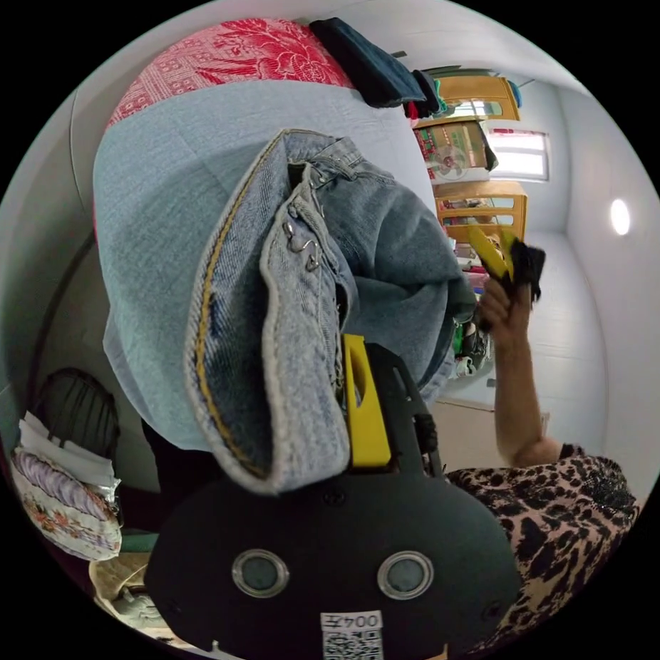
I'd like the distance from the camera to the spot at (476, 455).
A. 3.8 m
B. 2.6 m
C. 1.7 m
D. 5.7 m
C
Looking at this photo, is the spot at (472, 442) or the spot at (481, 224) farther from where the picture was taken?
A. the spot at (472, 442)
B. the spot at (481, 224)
B
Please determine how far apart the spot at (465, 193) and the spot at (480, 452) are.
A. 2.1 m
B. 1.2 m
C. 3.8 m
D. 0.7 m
C
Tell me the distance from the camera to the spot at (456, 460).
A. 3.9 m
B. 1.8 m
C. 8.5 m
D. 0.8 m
B
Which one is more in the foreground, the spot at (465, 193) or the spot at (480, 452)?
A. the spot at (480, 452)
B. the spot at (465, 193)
A
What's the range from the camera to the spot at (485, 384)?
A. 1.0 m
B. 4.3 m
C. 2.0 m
C
